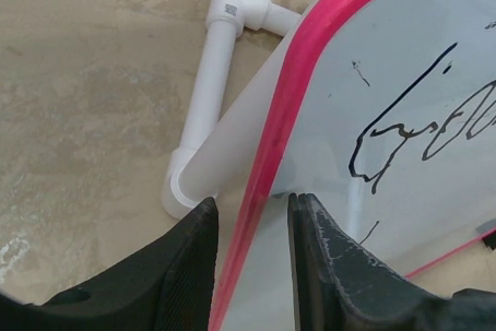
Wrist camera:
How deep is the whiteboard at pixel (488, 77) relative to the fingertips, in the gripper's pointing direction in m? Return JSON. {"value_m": 0.036}
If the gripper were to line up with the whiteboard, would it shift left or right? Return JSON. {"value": "right"}
